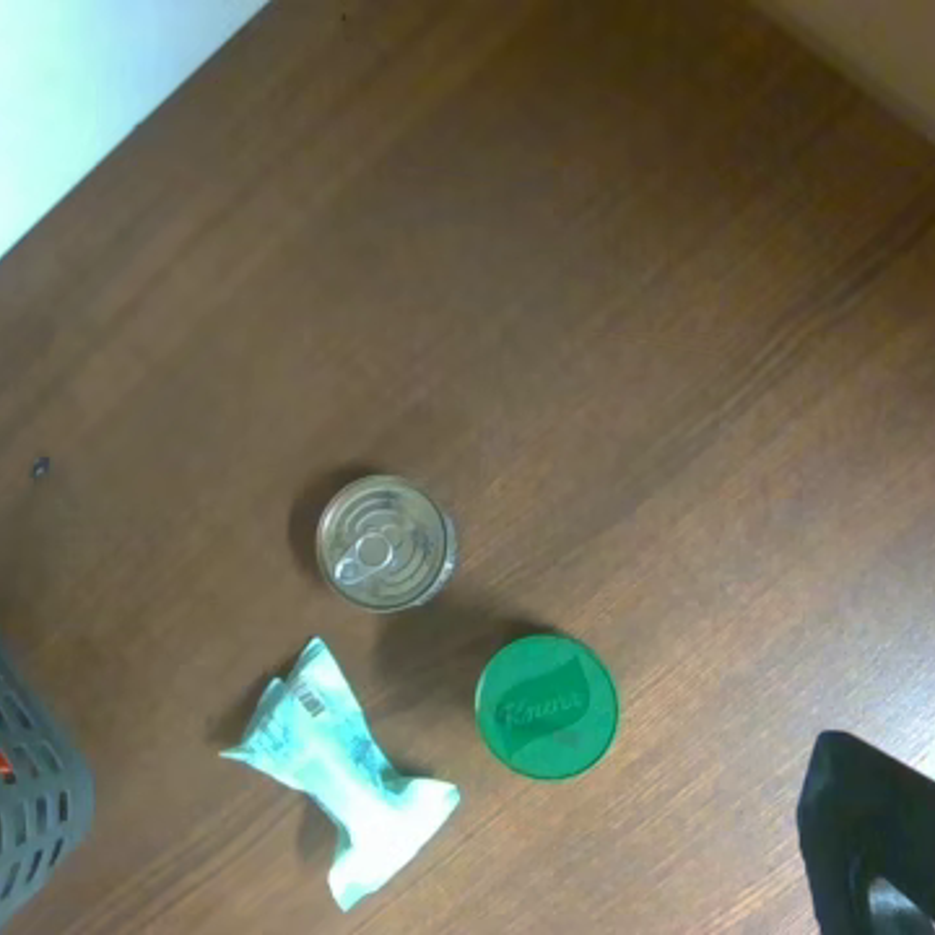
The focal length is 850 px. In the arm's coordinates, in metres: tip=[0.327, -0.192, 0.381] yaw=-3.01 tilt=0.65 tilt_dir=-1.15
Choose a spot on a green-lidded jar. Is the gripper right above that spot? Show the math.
Green-lidded jar: at (546, 699)
Going straight down, the gripper lands at: (521, 664)
Error right in the picture ≈ 0.012 m
Error up in the picture ≈ -0.016 m
Picture right, in the arm's axes = (cos(yaw), sin(yaw)) = (cos(-3.01), sin(-3.01)) = (-0.991, -0.131)
Picture up, in the arm's axes = (-sin(yaw), cos(yaw)) = (0.131, -0.991)
Move = error right × picture right + error up × picture up = 0.012 × (-0.991, -0.131) + (-0.016) × (0.131, -0.991) = (-0.014, 0.014) m
Goal = tip + move = (0.327, -0.192) + (-0.014, 0.014) = (0.313, -0.178) m
Length of the move = √((-0.014)² + 0.014²) = 0.01980 m
Lined up (within 0.02 m)? 0.01980 < 0.02, so yes
